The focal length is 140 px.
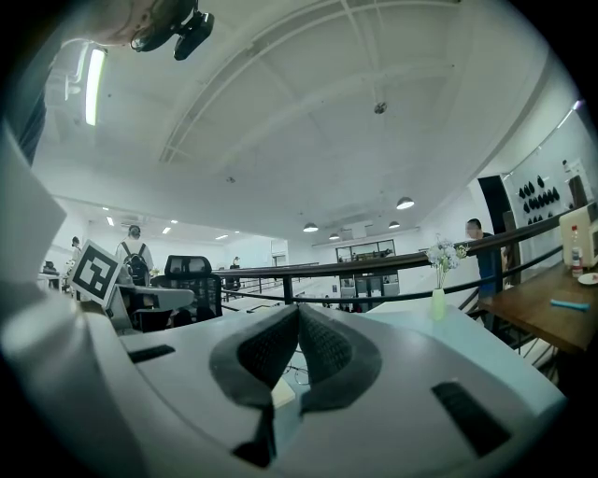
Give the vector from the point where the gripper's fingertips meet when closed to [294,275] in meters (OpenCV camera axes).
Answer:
(-0.024, 0.224, 0.880)

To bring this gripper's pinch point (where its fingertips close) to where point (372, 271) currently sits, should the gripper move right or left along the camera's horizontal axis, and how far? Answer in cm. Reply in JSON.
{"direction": "right", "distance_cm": 42.8}

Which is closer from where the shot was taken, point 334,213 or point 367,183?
point 367,183

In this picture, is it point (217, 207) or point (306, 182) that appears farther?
point (306, 182)

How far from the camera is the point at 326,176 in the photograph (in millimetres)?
3576

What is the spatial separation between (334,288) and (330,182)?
5.57m

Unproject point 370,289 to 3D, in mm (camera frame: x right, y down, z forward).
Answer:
(3553, 2631, 6347)

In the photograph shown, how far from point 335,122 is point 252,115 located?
151.3cm

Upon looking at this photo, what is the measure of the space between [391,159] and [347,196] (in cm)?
179.3

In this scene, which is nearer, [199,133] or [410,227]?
[199,133]

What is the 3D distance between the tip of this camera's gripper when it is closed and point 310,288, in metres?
6.85

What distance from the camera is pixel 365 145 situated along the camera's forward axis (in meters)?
2.60

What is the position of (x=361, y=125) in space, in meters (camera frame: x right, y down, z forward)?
(1.202, -2.166, 2.181)

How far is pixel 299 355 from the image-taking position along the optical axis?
0.37 meters

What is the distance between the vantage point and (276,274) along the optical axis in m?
1.05

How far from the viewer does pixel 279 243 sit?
6.27 metres

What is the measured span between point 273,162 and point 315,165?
3.321 ft

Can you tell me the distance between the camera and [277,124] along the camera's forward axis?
2172 mm

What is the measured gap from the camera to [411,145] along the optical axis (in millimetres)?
2391

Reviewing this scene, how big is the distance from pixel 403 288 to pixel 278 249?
581.8 centimetres

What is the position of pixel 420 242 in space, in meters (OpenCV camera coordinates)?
(5.268, 0.224, 5.043)

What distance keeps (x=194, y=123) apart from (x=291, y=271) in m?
2.98

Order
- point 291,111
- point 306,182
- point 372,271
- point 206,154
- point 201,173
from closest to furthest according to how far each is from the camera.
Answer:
point 372,271, point 291,111, point 206,154, point 201,173, point 306,182

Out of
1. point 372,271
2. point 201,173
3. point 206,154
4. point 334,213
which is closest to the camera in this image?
point 372,271

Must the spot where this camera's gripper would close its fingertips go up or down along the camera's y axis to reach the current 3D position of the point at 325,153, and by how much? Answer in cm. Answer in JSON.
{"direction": "up", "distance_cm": 194.3}

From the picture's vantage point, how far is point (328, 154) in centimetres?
290.0

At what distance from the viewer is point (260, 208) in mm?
4280
